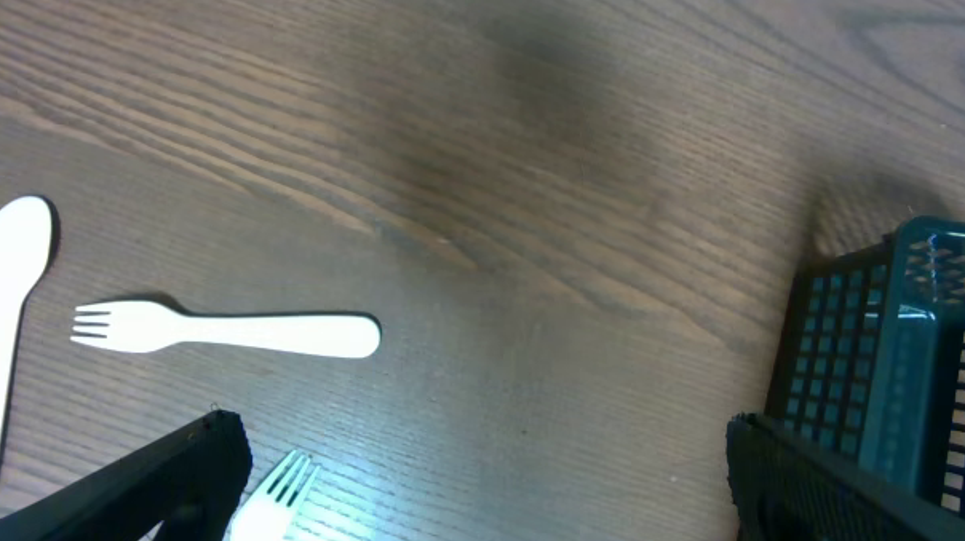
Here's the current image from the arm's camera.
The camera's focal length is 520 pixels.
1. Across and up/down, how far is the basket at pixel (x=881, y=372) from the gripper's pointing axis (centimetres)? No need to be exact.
19 cm to the right, then 8 cm down.
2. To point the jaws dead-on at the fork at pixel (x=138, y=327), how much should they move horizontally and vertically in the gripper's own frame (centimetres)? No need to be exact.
18 cm to the left, then 8 cm down.
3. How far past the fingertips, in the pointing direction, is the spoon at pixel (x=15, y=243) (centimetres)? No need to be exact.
Approximately 18 cm.
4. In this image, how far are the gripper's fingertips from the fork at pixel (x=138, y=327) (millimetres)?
Approximately 256 mm.
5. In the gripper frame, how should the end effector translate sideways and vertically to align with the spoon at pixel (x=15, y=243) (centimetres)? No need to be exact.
25 cm to the left, then 4 cm down.
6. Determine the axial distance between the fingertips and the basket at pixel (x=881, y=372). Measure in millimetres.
Approximately 123 mm.
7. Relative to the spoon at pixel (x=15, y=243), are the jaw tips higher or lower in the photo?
Lower.
